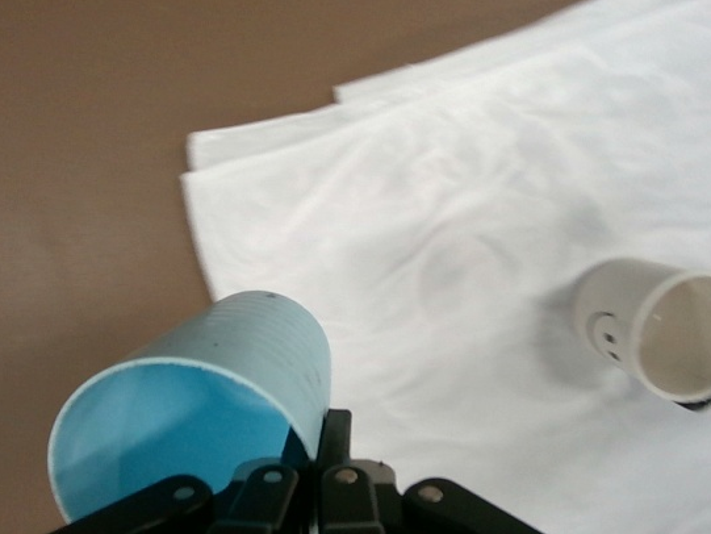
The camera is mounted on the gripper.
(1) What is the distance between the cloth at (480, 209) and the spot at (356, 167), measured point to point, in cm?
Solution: 10.4 cm
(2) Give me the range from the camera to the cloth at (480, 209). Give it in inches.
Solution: 16.0 in
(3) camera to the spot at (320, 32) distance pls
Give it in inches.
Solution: 15.2 in
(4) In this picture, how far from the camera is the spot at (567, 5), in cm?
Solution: 40.5 cm
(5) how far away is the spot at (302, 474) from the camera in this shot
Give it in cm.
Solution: 12.8 cm
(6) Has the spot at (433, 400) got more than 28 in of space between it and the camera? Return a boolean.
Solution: False
